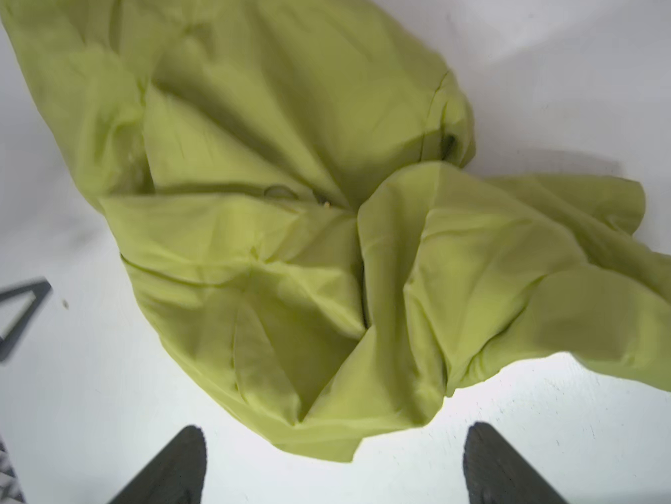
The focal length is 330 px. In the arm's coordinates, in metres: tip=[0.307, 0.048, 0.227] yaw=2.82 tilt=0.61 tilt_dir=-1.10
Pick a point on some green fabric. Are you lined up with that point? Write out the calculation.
Green fabric: pixel (151, 62)
Going straight down, the gripper lands at: (385, 345)
Gap right in the image ≈ -0.213 m
Gap up in the image ≈ 0.190 m
Image right, in the arm's axes = (cos(yaw), sin(yaw)) = (cos(2.82), sin(2.82)) = (-0.949, 0.316)
Image up, in the arm's axes = (-sin(yaw), cos(yaw)) = (-0.316, -0.949)
Move = gap right * image right + gap up * image up = -0.213 * (-0.949, 0.316) + 0.190 * (-0.316, -0.949) = (0.142, -0.248) m
Goal = tip + move = (0.307, 0.048) + (0.142, -0.248) = (0.449, -0.200) m
Length of the move = sqrt(0.142^2 + (-0.248)^2) = 0.286 m
Lined up (within 0.02 m)? 0.286 >= 0.02, so no
